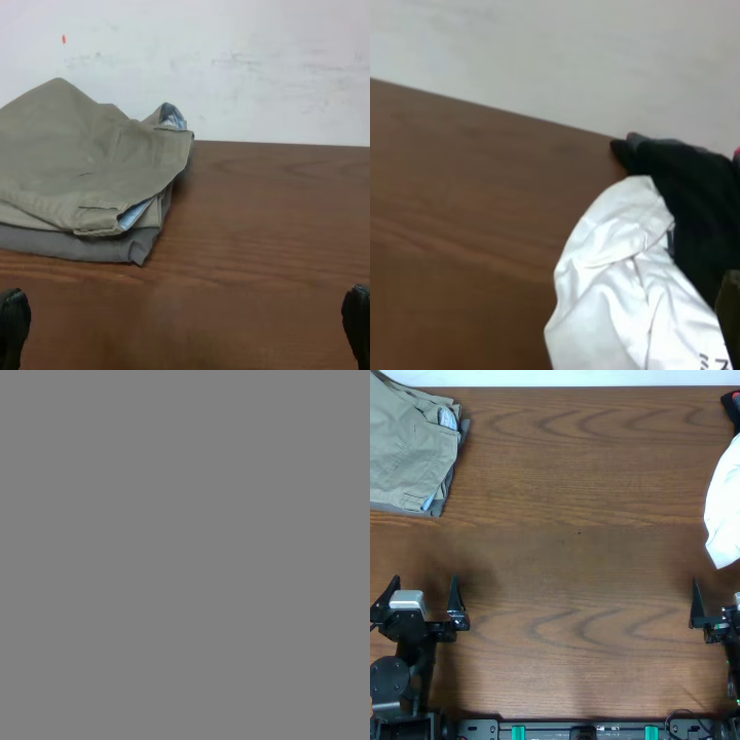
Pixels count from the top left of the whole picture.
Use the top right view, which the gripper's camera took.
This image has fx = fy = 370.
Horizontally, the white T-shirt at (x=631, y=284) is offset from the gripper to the right.
